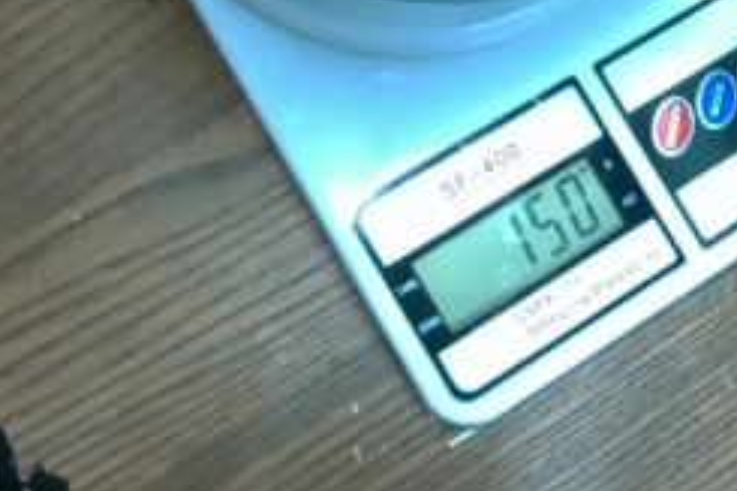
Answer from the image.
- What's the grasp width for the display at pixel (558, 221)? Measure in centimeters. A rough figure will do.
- I'd put it at 2 centimeters.
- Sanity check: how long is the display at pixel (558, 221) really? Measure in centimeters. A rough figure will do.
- 5 centimeters or so.
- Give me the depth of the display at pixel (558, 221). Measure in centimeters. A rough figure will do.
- Its depth is about 25 centimeters.
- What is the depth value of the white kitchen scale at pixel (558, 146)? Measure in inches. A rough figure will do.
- That's 10 inches.
